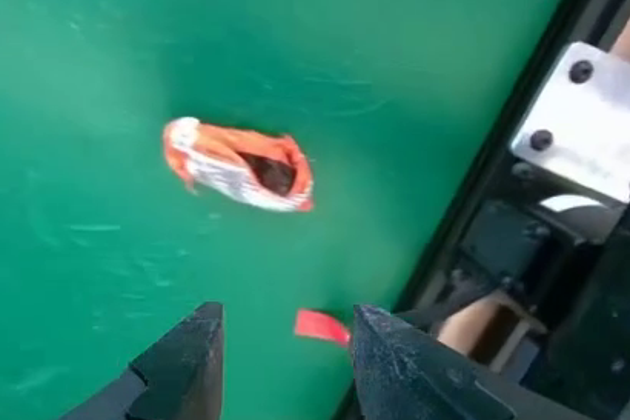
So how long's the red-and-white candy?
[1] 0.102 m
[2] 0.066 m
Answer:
2
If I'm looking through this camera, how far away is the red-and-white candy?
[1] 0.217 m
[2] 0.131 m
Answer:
1
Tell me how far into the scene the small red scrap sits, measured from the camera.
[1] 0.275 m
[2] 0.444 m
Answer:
1
